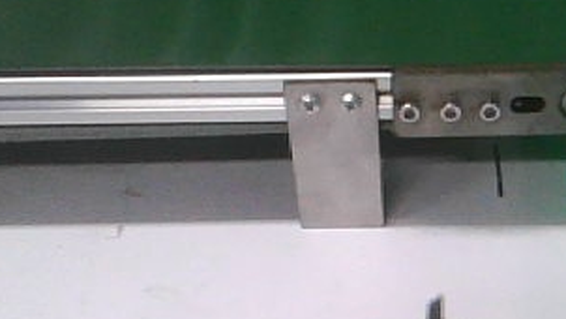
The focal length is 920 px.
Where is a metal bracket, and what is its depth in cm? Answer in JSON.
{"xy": [328, 115], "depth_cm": 33.4}
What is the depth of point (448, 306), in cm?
32.9
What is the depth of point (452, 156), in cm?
40.0
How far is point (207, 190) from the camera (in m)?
0.386
